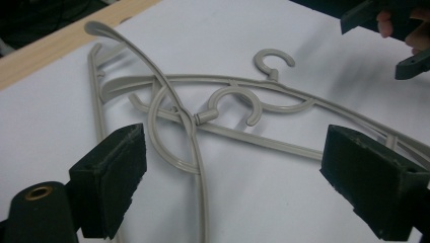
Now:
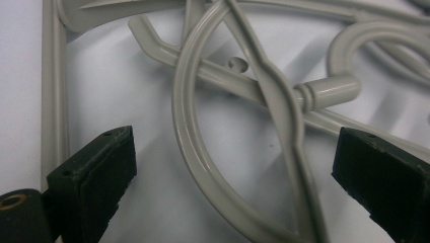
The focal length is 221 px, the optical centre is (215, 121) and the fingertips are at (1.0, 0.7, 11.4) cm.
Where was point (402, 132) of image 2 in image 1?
[249, 130]
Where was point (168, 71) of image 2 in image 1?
[145, 115]
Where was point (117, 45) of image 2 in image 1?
[123, 105]
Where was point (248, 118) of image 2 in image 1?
[180, 131]
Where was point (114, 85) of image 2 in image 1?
[123, 123]
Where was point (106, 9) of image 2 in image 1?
[119, 91]
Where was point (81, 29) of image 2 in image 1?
[108, 100]
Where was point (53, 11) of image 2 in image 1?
[96, 95]
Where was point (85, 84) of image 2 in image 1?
[111, 123]
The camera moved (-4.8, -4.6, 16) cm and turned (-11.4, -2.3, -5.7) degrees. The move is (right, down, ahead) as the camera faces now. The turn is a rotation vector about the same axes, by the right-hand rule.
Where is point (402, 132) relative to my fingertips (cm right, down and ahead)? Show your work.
Match in image 1: (249, 130)
Lens distortion: small
Corrected for the turn = (249, 130) rotated by (11.4, 2.3, 5.7) degrees = (260, 90)
Parallax in x = 260 - 402 = -142 px
Pixels from centre = 260 - 215 = 45 px
Depth = (focal length * move right - pixels from centre * move ahead) / parallax = (221 * (-4.8) - 45 * 16) / (-142) = (-1060.8 - 720) / (-142) = -1780.8 / (-142) = 12.5 cm
Right of the camera = (x - centre x) * depth / focal length = (402 - 215) * 12.5 / 221 = 10.6 cm
Down from the camera = (y - centre y) * depth / focal length = (132 - 121) * 12.5 / 221 = 0.6 cm
From the fingertips = (right, down, depth) - fingertips = (10.6, 0.6, 12.5) - (1.0, 0.7, 11.4) = (9.6, -0.1, 1.1) cm
Between the fingers? no
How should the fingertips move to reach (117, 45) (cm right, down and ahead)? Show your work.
Match in image 1: (123, 105)
Lens distortion: small
Corrected for the turn = (123, 105) rotated by (11.4, 2.3, 5.7) degrees = (134, 51)
Parallax in x = 134 - 117 = 17 px
Pixels from centre = 134 - 215 = -81 px
Depth = (focal length * move right - pixels from centre * move ahead) / parallax = (221 * (-4.8) - (-81) * 16) / 17 = (-1060.8 - (-1296)) / 17 = 235.2 / 17 = 13.8 cm
Right of the camera = (x - centre x) * depth / focal length = (117 - 215) * 13.8 / 221 = -6.1 cm
Down from the camera = (y - centre y) * depth / focal length = (45 - 121) * 13.8 / 221 = -4.7 cm
From the fingertips = (right, down, depth) - fingertips = (-6.1, -4.7, 13.8) - (1.0, 0.7, 11.4) = (-7.1, -5.4, 2.4) cm
Between the fingers? no
